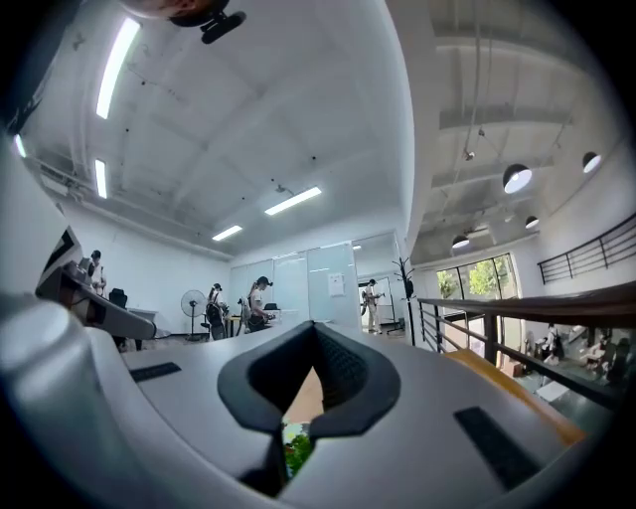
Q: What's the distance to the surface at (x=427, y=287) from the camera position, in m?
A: The camera is 4.740 meters from the surface at (x=427, y=287).
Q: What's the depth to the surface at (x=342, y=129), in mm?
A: Looks like 2214 millimeters.
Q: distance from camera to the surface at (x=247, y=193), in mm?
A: That's 3570 millimeters.
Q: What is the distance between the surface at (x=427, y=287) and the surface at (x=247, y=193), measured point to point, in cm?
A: Straight line: 668.3 centimeters.
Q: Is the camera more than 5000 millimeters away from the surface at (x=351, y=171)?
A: No
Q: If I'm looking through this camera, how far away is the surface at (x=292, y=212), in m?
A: Somewhere near 4.168 meters.
